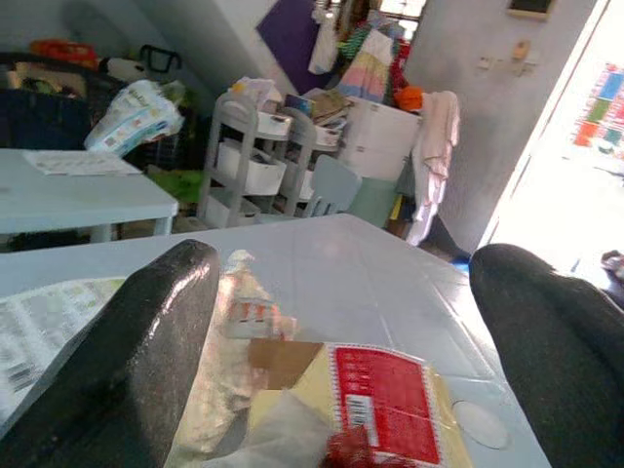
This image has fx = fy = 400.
What is the distance between the camera and the red-labelled packet at (382, 400)? Round it. Tell me briefly.
Answer:
Around 25 centimetres.
Tell me which of the spot at (604, 390) and the spot at (247, 432) sits nearer to the lens. Answer in a sentence.
Answer:
The spot at (604, 390) is nearer.
What's the range from the camera to the spot at (506, 367)? Round it. Tell me briefly.
Answer:
Estimated at 9 centimetres.
How far away does the spot at (23, 366) sit from the point where this was shot? Round it. Tell me briefly.
Answer:
Looks like 22 centimetres.
Camera distance of the spot at (321, 435)? Round it. Answer in a sentence.
Answer:
Its depth is about 20 centimetres.
So how far away from us is the spot at (554, 311) in this picture? Round it. Tell me briefly.
Answer:
Looks like 7 centimetres.
